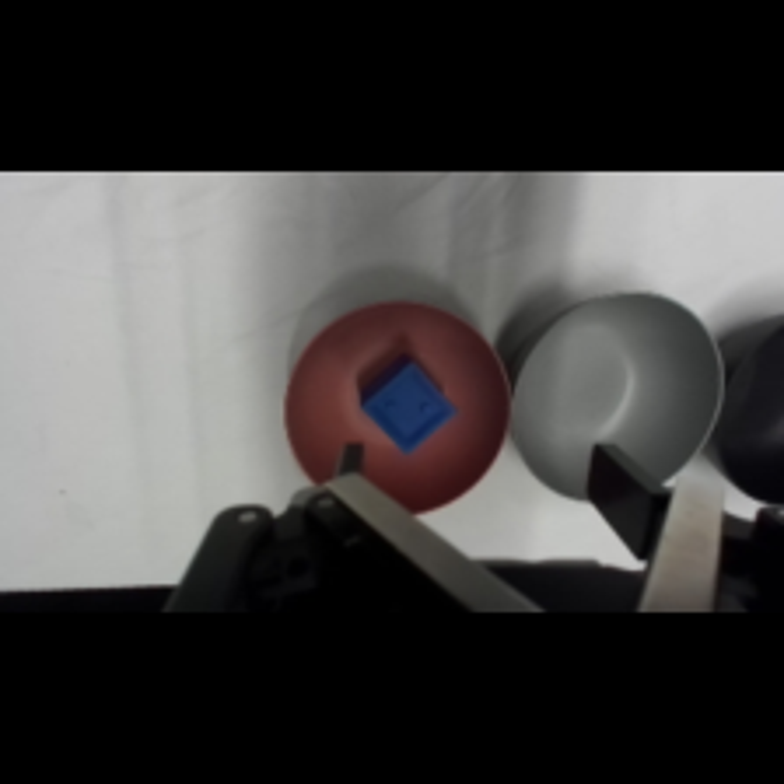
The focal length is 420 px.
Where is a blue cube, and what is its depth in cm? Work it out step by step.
Pixel: (404, 400)
Endpoints: (383, 378), (431, 433)
Apparent span = √((431 - 383)² + (433 - 378)²) = 73 px
True span ≈ 5.8 cm
Distance from the camera = focal length × true span / apparent span = 420 × 5.8 / 73 = 33.4 cm
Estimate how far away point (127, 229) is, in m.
0.326
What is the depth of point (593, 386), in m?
0.390
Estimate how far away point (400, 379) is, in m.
0.320
